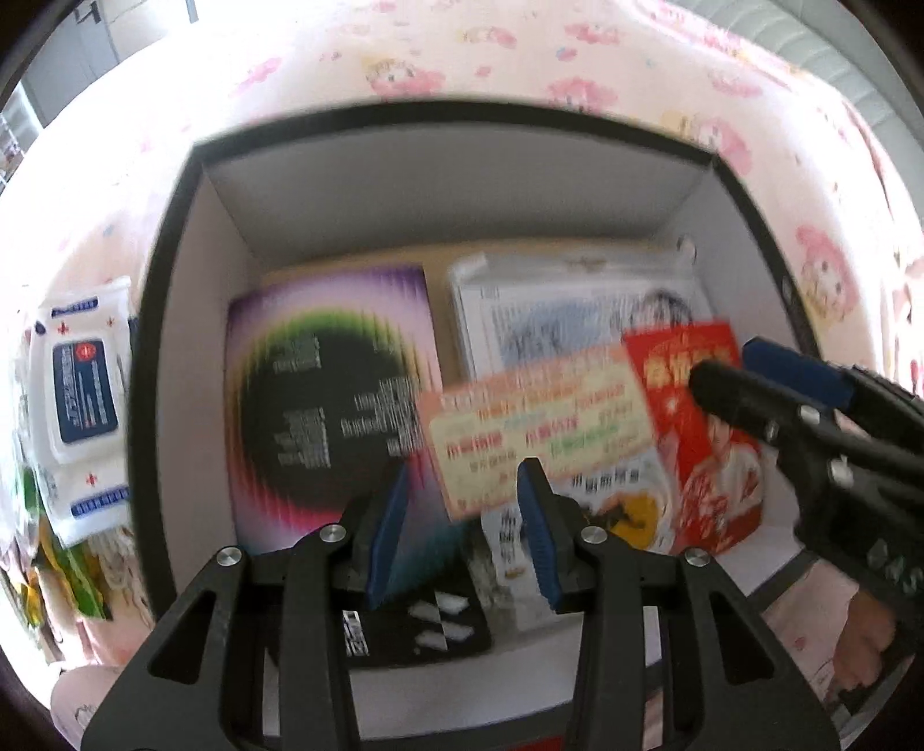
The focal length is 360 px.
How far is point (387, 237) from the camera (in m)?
0.20
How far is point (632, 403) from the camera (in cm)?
16.5
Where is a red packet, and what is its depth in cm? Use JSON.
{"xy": [710, 463], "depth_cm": 16.0}
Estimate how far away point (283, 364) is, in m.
0.15
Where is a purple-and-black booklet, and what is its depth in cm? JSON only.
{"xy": [323, 405], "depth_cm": 14.9}
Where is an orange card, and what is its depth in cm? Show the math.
Position in the image: (536, 416)
Edges: (520, 367), (552, 479)
Apparent span = √((552 - 520)² + (479 - 367)²) = 116 px
Real span ≈ 5.4 cm
Distance from the camera = focal length · real span / apparent span = 360 · 5.4 / 116 = 16.8 cm
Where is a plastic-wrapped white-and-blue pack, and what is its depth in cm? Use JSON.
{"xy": [565, 300], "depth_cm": 18.2}
